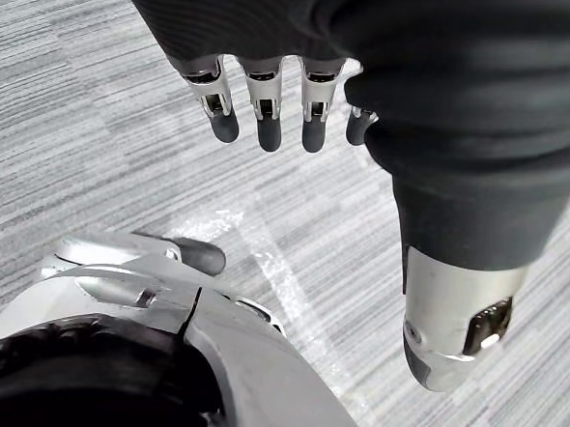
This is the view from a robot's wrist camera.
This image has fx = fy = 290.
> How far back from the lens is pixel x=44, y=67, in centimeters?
55.1 centimeters
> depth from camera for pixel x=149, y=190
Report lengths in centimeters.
56.5 centimeters
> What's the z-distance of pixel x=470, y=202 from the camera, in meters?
0.061 meters
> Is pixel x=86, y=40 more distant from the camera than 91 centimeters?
no
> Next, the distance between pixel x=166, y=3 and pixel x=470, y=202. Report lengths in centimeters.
8.7 centimeters
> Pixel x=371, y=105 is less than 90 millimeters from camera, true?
yes
